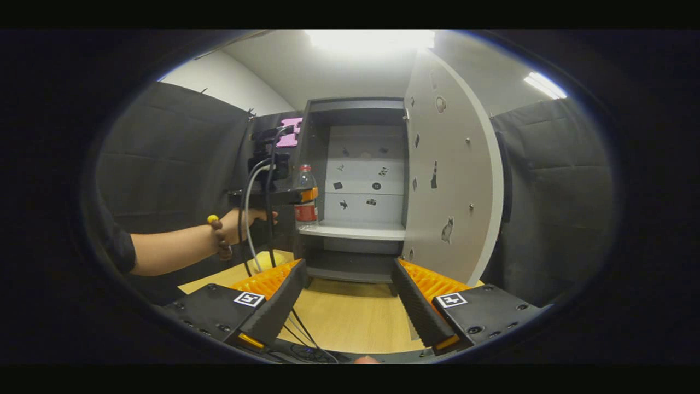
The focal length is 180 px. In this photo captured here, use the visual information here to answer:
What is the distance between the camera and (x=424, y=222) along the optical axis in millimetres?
363

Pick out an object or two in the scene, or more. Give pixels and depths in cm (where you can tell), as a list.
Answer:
- cabinet door (454, 164): 21.3 cm
- wooden table (339, 320)
- shelf (353, 231)
- yellow coaster (267, 260)
- bottle (305, 178)

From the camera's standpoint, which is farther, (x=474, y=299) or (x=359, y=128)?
(x=359, y=128)

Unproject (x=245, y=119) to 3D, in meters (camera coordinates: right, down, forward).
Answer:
(-0.817, -0.724, 1.036)

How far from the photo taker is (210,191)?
2.906ft

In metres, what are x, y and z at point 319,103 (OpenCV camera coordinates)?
(-0.136, -0.479, 0.641)

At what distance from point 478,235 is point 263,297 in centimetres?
19.7

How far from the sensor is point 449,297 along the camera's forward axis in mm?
71

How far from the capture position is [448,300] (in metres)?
0.07

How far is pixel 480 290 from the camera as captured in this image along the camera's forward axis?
0.07 metres

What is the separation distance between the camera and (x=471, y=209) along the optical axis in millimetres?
166

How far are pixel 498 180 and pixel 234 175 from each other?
1249 millimetres

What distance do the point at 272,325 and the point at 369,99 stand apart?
0.81 m

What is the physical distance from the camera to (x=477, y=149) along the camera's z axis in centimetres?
14.5

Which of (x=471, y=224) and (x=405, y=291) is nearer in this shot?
(x=405, y=291)

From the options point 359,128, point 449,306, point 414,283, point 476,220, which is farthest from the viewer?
point 359,128

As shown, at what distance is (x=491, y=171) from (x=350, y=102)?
690 millimetres

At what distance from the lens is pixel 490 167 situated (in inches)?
4.96
